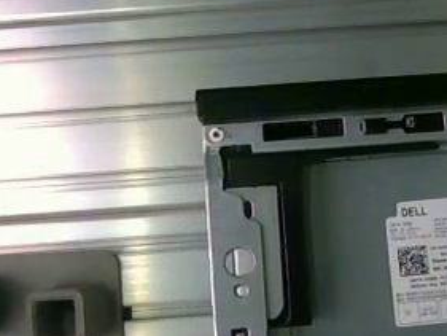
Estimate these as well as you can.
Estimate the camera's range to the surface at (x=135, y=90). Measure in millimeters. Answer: Roughly 388 mm from the viewpoint.
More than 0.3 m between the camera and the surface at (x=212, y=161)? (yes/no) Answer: no
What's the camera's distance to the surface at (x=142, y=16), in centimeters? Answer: Looks like 39.1 cm.
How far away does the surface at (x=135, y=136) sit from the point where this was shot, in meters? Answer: I'd estimate 0.385 m.
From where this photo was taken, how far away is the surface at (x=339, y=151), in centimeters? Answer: Its depth is about 21.1 cm.
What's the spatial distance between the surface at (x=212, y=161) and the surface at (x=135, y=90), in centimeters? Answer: Around 19.1 cm, point to point.
